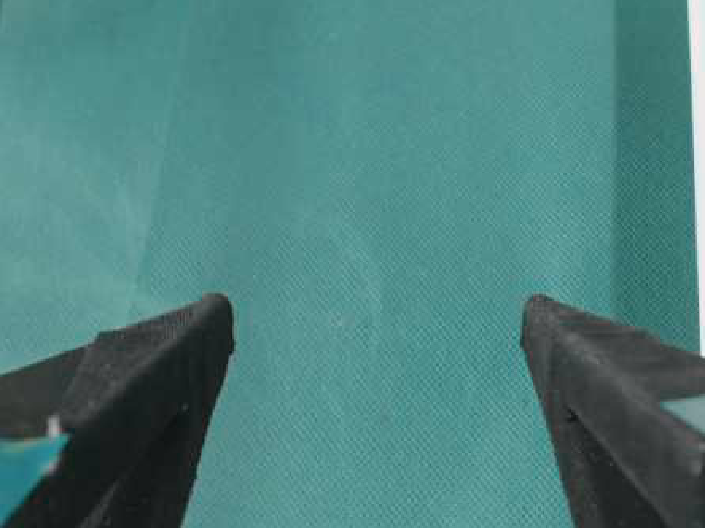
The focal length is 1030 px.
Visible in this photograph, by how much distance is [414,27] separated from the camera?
0.31 metres

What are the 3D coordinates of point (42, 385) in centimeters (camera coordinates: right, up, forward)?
(-3.2, -1.3, 10.7)

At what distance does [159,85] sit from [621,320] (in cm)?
14.9

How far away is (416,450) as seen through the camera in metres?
0.26

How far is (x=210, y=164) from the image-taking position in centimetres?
29.6

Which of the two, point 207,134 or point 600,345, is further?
point 207,134

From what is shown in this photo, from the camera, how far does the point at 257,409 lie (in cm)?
26.7

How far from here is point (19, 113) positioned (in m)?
0.31

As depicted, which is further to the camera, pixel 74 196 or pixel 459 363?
pixel 74 196

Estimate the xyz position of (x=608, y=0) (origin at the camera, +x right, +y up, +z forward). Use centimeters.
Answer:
(7.8, 8.0, 31.2)

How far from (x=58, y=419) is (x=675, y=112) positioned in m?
0.24

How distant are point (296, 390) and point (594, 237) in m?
0.09

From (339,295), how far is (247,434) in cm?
4.5

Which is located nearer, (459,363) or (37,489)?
(37,489)

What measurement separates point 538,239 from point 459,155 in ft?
0.11

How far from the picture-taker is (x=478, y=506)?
255 millimetres

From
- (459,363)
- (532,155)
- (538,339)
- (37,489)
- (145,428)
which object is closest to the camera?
(37,489)

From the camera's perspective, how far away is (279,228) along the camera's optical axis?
0.943 feet

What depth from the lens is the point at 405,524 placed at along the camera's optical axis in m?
0.25

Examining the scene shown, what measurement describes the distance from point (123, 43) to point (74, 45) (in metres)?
0.01

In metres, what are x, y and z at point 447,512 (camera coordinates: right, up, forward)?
(0.024, -0.062, 0.254)

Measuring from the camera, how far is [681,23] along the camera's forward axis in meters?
0.31

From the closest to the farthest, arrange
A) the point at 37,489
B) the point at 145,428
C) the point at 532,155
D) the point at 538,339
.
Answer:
the point at 37,489 → the point at 145,428 → the point at 538,339 → the point at 532,155
